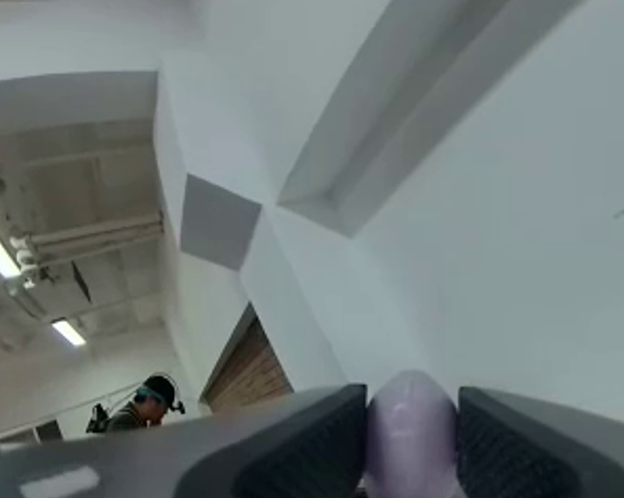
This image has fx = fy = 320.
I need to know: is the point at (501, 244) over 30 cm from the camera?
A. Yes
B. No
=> A
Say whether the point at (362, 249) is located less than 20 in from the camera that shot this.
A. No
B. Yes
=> A
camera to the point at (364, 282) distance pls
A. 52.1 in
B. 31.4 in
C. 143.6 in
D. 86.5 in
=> B
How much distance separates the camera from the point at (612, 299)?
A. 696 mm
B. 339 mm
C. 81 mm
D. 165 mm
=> B
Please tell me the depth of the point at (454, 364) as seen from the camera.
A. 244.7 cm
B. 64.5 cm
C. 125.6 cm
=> B
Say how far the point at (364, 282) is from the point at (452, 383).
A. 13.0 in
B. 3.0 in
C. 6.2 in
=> A
